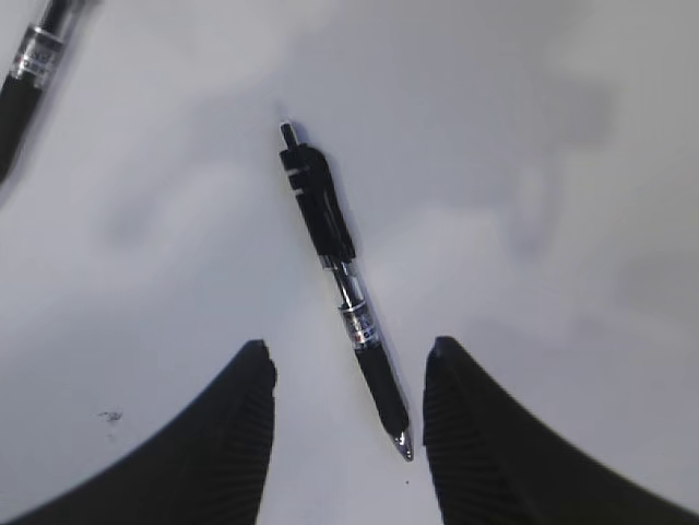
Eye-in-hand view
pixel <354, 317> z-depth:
0.21 meters
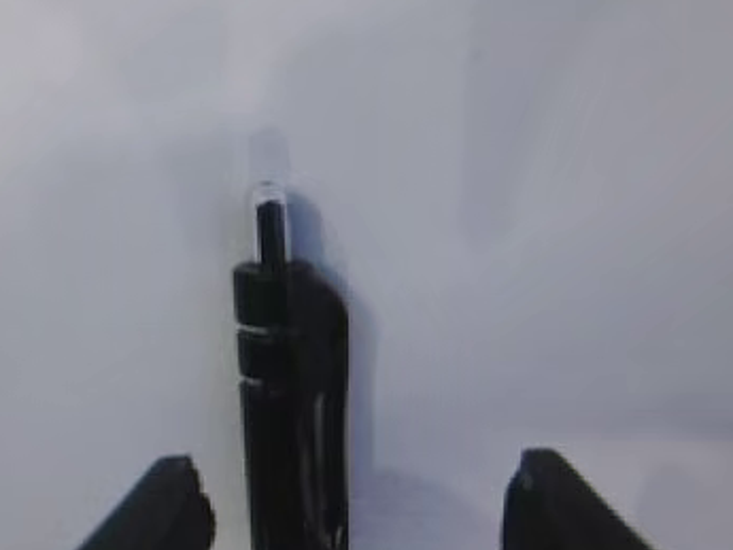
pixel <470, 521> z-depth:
0.16 meters
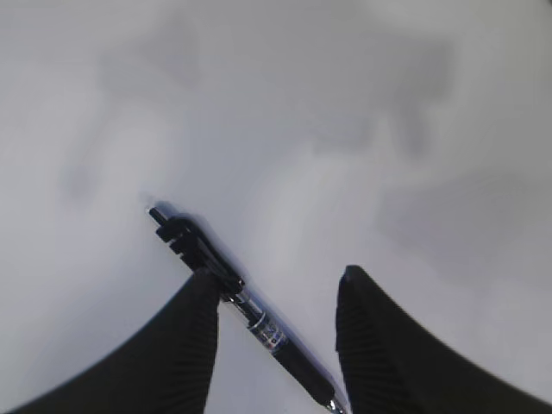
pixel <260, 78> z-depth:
0.20 meters
